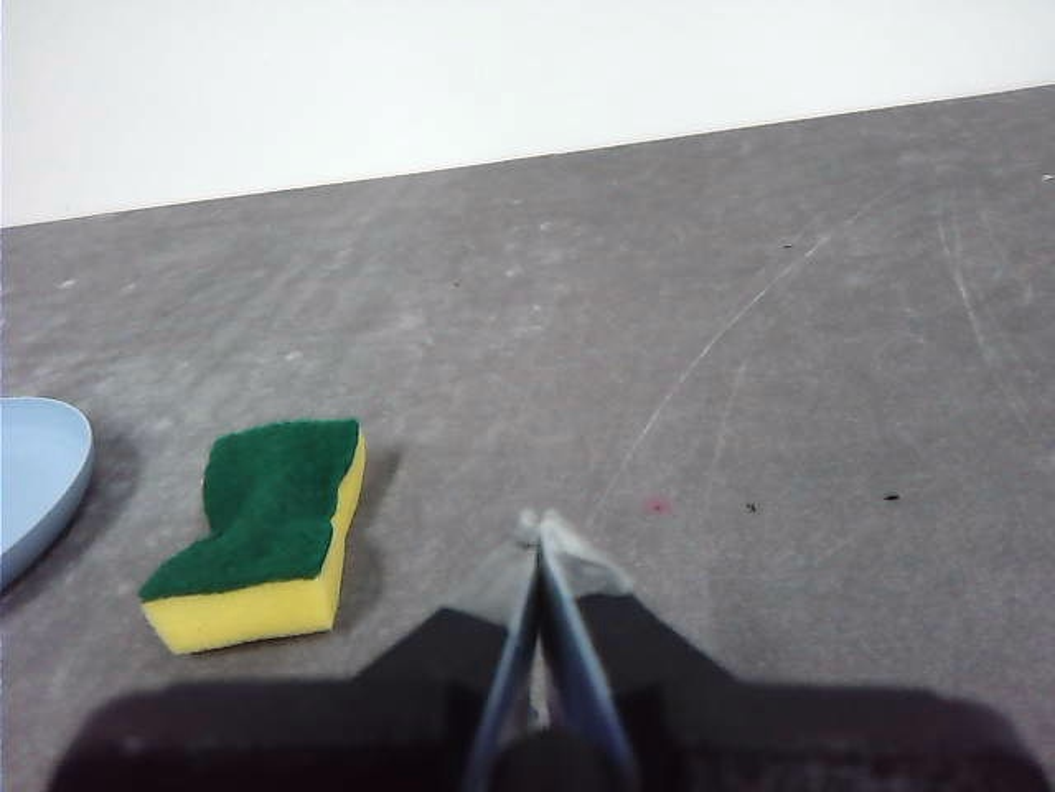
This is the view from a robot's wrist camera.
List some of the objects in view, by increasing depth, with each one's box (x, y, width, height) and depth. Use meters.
1. green and yellow sponge: [140, 419, 226, 234], 0.296 m
2. light blue plate: [0, 398, 92, 191], 0.407 m

